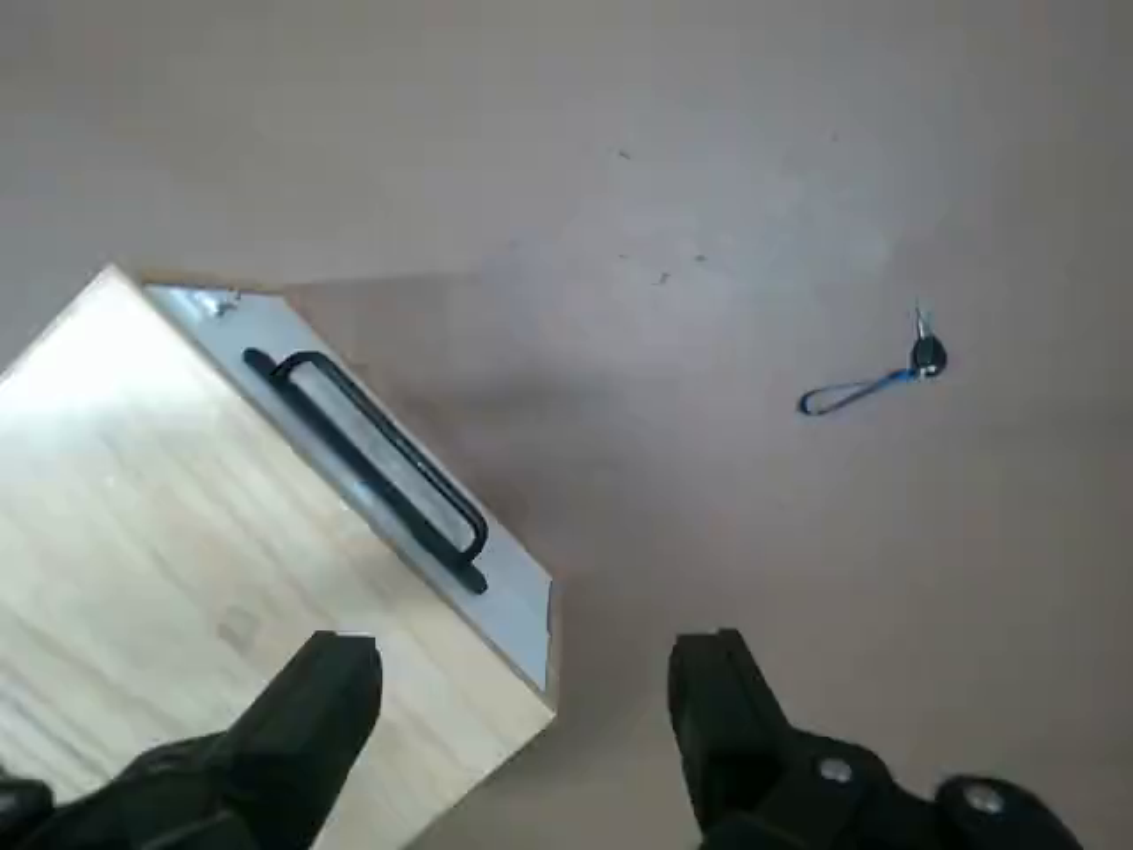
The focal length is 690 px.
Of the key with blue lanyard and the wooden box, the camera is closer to the wooden box.
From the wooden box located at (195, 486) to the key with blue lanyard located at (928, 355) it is 54.9 cm.
